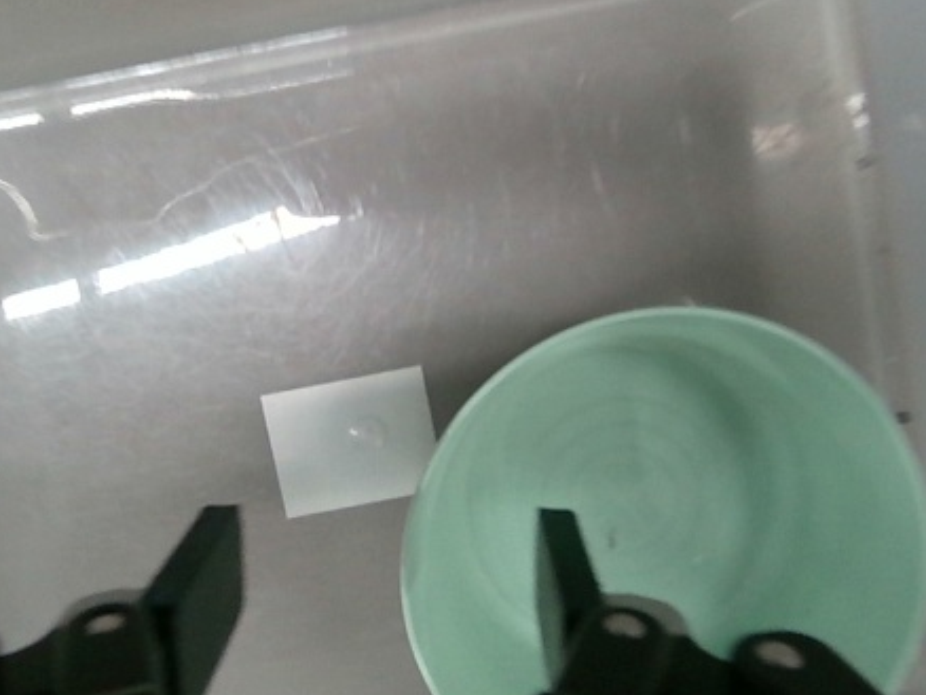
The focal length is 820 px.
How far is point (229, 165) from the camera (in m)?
0.221
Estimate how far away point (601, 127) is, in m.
0.222
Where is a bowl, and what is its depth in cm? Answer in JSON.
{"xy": [686, 495], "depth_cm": 23.2}
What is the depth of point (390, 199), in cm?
22.3
